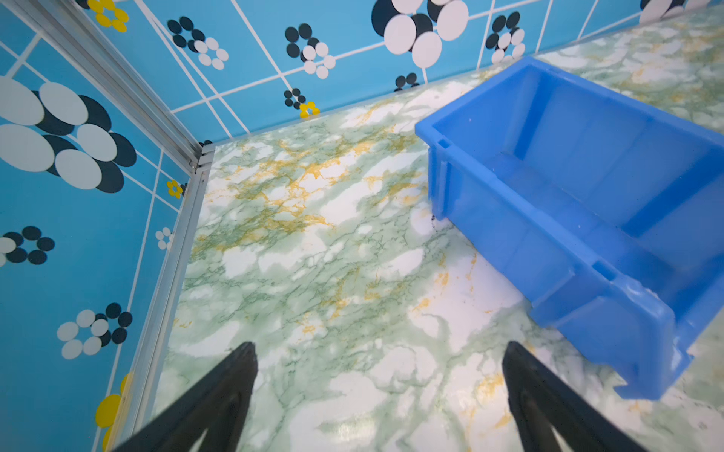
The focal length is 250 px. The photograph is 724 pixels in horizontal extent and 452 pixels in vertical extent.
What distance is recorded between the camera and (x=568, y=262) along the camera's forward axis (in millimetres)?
163

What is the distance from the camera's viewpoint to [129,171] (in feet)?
1.159

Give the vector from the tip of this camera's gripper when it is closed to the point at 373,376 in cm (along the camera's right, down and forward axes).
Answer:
(-0.2, 9.2, 13.7)

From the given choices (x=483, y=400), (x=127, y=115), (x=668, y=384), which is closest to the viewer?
(x=668, y=384)

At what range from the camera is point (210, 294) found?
11.74 inches

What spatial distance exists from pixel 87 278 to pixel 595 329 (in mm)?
483

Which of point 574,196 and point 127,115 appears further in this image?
point 127,115

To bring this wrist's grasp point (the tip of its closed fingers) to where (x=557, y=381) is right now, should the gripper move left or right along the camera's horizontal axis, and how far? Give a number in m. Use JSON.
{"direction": "right", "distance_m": 0.052}

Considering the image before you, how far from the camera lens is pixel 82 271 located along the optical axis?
27.5 cm

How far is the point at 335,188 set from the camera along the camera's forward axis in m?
0.357

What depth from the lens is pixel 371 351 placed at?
24.2 centimetres

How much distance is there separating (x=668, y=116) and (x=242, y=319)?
42.5cm

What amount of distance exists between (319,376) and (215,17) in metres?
0.439

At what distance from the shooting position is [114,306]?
0.975 ft

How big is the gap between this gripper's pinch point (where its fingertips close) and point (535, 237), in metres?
0.148

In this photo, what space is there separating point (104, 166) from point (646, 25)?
0.907 metres

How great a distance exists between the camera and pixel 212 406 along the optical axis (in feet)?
0.243

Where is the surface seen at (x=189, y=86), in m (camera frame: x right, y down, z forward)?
(-0.296, -0.182, 0.397)

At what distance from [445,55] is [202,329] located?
0.537 meters

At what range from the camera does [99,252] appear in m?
0.295

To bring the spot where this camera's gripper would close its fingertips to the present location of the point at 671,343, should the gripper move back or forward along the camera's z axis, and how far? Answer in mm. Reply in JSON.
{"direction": "forward", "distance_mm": 45}

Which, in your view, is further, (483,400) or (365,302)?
(365,302)

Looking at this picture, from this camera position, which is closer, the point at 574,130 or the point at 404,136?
the point at 574,130

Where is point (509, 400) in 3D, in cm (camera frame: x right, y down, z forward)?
(4.7, 6.2, 8.9)

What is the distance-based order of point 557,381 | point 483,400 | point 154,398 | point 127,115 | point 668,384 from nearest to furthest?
point 557,381, point 668,384, point 483,400, point 154,398, point 127,115

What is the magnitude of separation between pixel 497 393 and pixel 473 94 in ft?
0.830

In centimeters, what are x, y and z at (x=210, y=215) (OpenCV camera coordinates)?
(-23.8, 0.6, 36.3)
